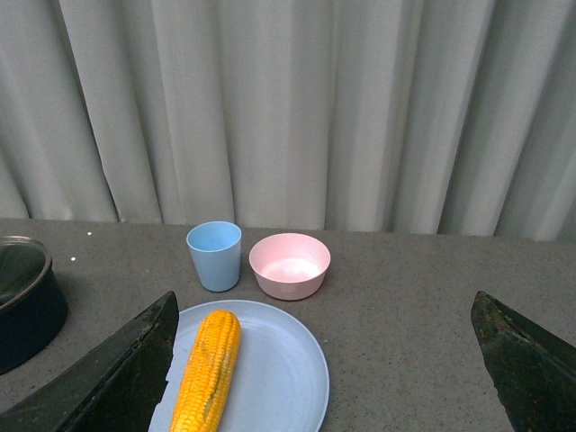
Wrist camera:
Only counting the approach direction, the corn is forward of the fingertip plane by 150 mm.
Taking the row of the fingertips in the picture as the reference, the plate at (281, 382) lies below it.
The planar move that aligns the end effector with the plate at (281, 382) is 17 mm to the left and 284 mm down.
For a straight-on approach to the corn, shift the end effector 88 mm to the left and 241 mm down.
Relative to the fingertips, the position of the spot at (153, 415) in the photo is lower.
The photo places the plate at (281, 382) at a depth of 396 mm.
